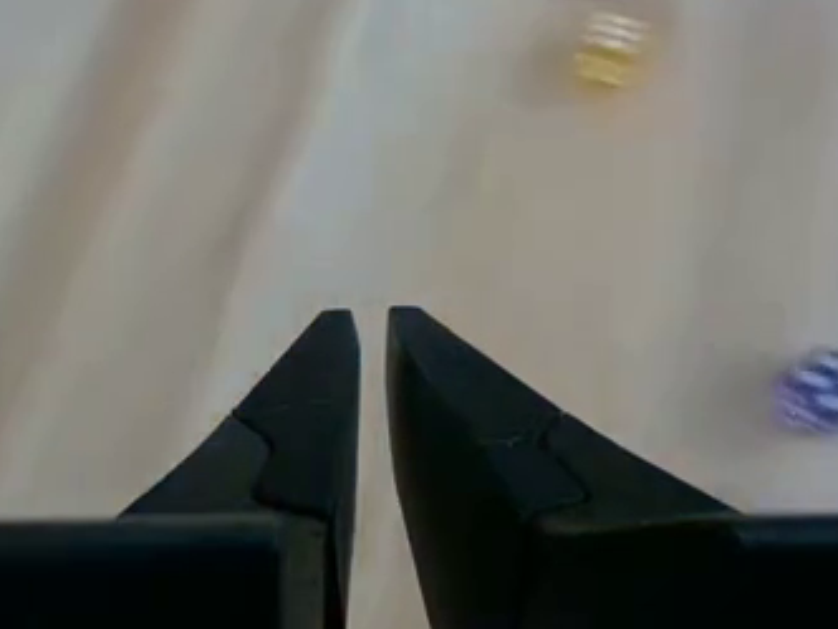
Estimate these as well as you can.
What would it take, sideways and vertically, for the arm to point at the purple die at (829,395)? Roughly is fine. Say it as you would aloud.
=> Right ten centimetres, down four centimetres.
what's the side-to-side gap from the fingers to the small translucent yellow die at (609,59)
Roughly is fine. Say it as you would aloud.
=> Right seven centimetres.
Along the gripper's pointing direction, how far is the fingertip plane from the small translucent yellow die at (609,59)? Roughly is fine. Say it as you would aloud.
=> Twelve centimetres.
How far does the hand need to go straight ahead to be even with the purple die at (829,395)? Roughly is fine. Say it as you would aloud.
=> Five centimetres.
Quick one: in the hand's frame, is the small translucent yellow die at (609,59) up or down from the tool line, and how far? Roughly is fine. Say it as you would aloud.
=> Up two centimetres.
